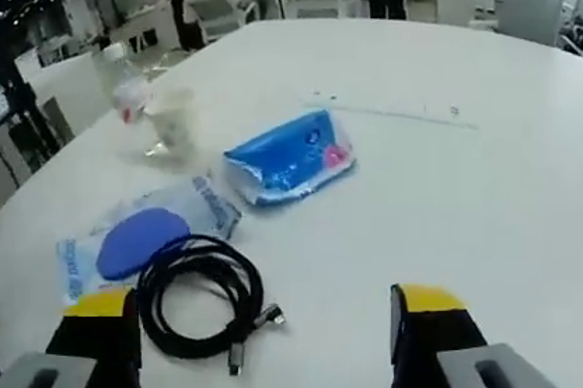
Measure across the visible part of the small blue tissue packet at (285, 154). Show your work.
True span ~ 8.0 cm
Edge pixels: (274, 129), (304, 195)
Apparent span = sqrt((304 - 274)**2 + (195 - 129)**2) = 72 px
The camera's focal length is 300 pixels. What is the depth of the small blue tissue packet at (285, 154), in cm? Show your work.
Distance from the camera = focal length * true span / apparent span = 300 * 8.0 / 72 = 33.3 cm
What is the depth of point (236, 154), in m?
0.31
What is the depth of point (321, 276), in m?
0.23
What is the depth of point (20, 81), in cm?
61.4
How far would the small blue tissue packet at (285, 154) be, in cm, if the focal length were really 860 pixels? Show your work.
Distance from the camera = focal length * true span / apparent span = 860 * 8.0 / 72 = 95.6 cm
